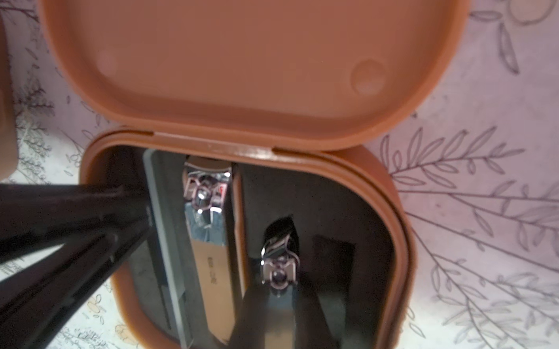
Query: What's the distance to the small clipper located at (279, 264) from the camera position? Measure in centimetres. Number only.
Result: 9.4
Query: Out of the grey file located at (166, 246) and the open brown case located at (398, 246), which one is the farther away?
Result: grey file
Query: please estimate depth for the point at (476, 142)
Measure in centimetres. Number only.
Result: 7.1
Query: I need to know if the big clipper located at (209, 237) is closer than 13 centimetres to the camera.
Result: yes
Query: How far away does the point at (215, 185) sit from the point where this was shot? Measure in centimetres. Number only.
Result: 8.5
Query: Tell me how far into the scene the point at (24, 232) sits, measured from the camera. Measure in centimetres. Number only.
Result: 6.6
